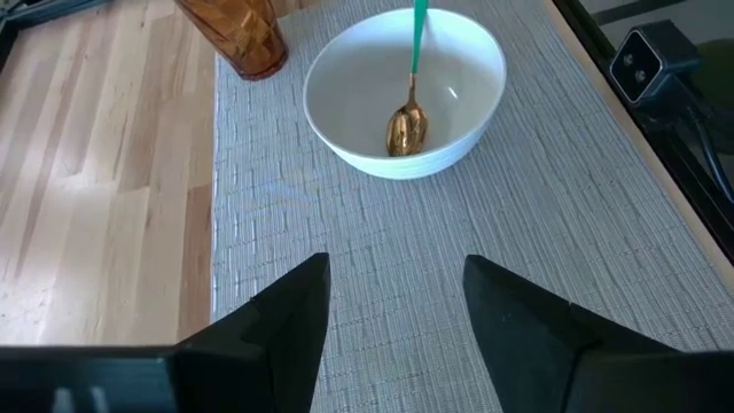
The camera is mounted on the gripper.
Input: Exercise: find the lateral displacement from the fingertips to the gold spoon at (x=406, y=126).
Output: right by 2.0 cm
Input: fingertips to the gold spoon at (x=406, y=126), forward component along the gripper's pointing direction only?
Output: 22.2 cm
